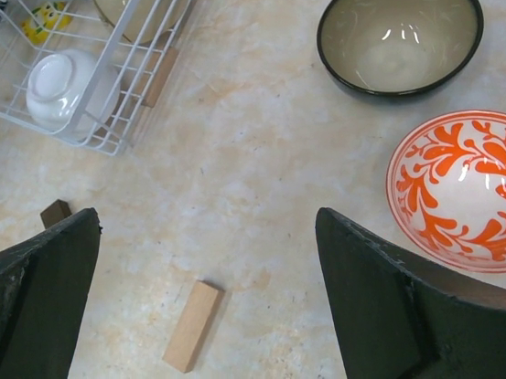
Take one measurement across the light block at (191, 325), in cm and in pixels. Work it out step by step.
Physical size: about 2.8 cm
Opposite edges: (179, 320), (207, 332)
Apparent size = sqrt((207 - 179)^2 + (332 - 320)^2) = 30 px
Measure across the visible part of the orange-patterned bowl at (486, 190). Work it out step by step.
Physical size: about 11.4 cm
Opposite edges: (485, 110), (485, 272)
Apparent size = 272 - 110 = 162 px
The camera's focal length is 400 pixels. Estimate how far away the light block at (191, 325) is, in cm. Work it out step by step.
Distance from the camera = focal length * physical size / apparent size = 400 * 2.8 / 30 = 37.3 cm
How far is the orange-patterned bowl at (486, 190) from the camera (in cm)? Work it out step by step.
Distance from the camera = focal length * physical size / apparent size = 400 * 11.4 / 162 = 28.1 cm
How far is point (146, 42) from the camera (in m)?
0.496
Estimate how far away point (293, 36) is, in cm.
42.9
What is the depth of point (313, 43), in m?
0.417
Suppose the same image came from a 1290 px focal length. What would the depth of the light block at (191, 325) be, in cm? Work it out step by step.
Distance from the camera = focal length * physical size / apparent size = 1290 * 2.8 / 30 = 120.4 cm
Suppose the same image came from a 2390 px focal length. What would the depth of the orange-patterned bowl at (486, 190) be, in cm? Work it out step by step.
Distance from the camera = focal length * physical size / apparent size = 2390 * 11.4 / 162 = 168.2 cm
